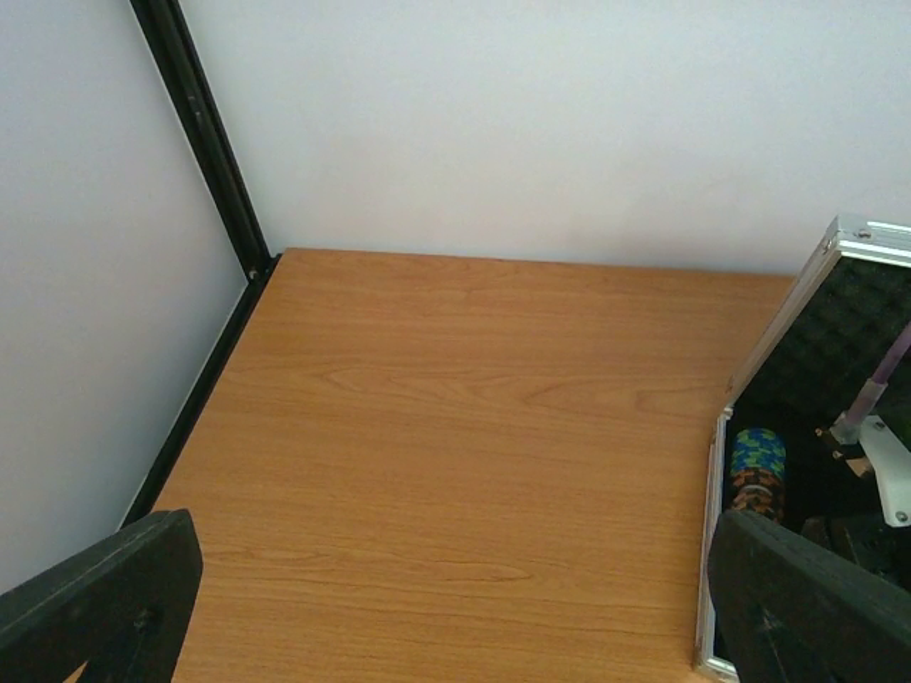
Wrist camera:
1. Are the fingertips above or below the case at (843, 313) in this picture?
below
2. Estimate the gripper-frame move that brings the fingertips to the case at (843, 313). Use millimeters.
right: 248, then down: 58, then forward: 256
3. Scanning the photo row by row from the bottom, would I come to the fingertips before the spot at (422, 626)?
no
